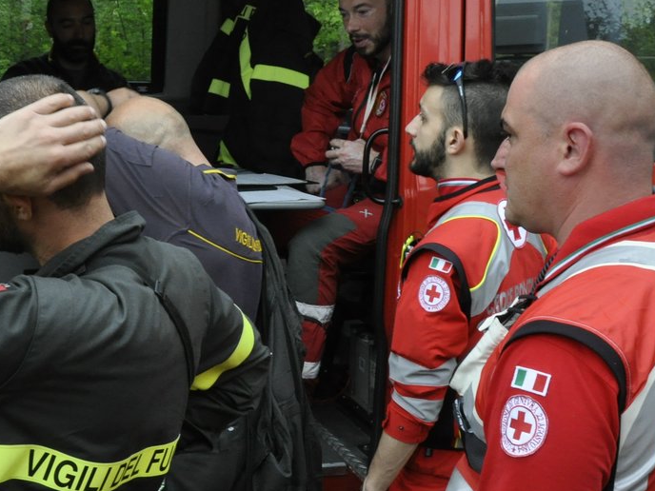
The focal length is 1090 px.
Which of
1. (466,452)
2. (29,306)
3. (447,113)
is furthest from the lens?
(447,113)

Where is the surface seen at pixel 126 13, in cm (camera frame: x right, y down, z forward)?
(-107, -123, 571)

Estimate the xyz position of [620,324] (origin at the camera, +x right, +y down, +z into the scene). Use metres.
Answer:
(0.45, 0.13, 1.78)

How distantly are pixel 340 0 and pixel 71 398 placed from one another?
121 inches

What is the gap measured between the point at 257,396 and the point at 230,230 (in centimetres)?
64

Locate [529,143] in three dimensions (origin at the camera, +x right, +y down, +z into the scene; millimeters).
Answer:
(350, -179, 1973)

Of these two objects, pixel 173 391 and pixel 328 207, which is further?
pixel 328 207

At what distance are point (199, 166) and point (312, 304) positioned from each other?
3.32ft

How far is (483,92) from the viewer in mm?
3162

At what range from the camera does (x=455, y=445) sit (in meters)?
3.04

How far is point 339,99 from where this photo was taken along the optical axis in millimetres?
4674

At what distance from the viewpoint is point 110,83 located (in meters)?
5.42

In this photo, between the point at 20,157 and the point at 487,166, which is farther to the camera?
the point at 487,166

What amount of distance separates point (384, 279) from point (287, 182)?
3.70 feet

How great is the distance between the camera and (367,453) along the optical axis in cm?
355

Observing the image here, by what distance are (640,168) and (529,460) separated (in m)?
0.56

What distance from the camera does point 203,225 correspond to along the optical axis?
9.65 ft

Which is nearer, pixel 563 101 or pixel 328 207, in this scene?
pixel 563 101

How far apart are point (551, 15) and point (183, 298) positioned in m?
2.09

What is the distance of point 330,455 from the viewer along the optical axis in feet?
12.0

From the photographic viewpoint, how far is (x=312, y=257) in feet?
13.1

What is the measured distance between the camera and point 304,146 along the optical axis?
4.62m

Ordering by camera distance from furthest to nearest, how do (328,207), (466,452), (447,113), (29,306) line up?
(328,207) → (447,113) → (466,452) → (29,306)
